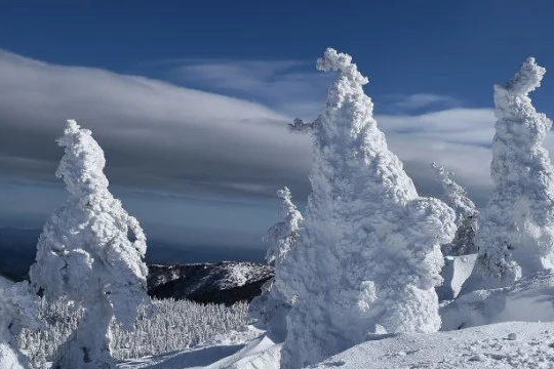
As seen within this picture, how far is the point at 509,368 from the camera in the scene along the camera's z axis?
10.1 meters

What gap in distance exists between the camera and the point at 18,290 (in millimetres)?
17663

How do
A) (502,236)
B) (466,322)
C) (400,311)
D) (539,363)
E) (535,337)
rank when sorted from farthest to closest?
(502,236) → (466,322) → (400,311) → (535,337) → (539,363)

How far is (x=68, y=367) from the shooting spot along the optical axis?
71.1ft

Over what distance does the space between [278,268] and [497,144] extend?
1790 centimetres

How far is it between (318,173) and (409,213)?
146 inches

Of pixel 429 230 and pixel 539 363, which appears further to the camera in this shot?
pixel 429 230

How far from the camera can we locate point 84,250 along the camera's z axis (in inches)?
830

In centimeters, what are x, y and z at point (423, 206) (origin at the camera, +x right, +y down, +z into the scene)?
(513, 78, 1809)

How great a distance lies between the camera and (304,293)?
19.4 m

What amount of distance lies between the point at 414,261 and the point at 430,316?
1981mm

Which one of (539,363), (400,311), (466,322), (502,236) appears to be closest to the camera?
(539,363)

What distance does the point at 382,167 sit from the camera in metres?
19.0

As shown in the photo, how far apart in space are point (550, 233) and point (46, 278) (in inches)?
1031

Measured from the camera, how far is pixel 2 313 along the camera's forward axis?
17.8m

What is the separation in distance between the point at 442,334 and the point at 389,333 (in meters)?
2.35

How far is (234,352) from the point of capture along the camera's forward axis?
32325 millimetres

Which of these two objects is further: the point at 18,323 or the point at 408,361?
the point at 18,323

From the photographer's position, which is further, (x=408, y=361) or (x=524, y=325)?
(x=524, y=325)

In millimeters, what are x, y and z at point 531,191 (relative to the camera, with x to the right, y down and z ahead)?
(14550, 396, 29462)

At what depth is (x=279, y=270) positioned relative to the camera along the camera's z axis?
19676 mm

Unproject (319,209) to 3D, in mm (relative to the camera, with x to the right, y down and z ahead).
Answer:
(1625, 965, 19629)

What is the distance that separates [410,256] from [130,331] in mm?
11866
